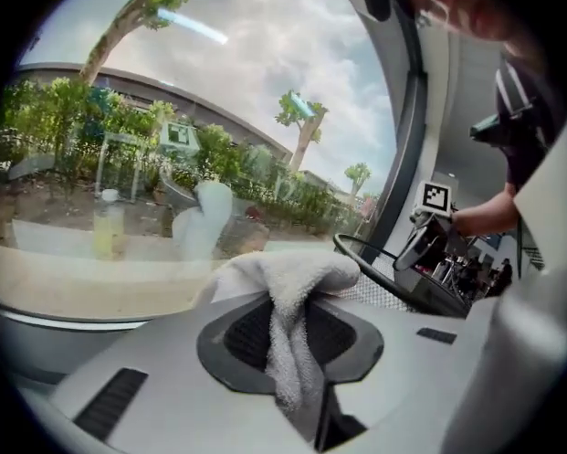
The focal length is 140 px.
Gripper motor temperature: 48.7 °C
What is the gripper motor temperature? The gripper motor temperature is 48.7 °C.
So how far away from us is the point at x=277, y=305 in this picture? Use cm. 8.5
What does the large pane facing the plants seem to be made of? It seems to be made of clear glass.
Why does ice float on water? Ice floats because it is less dense than liquid water.
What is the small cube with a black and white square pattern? A fiducial marker cube
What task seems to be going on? A gripper seems to be holding a white towel near a window, perhaps to wipe or move it.
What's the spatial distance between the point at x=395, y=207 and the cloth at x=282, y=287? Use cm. 128.7
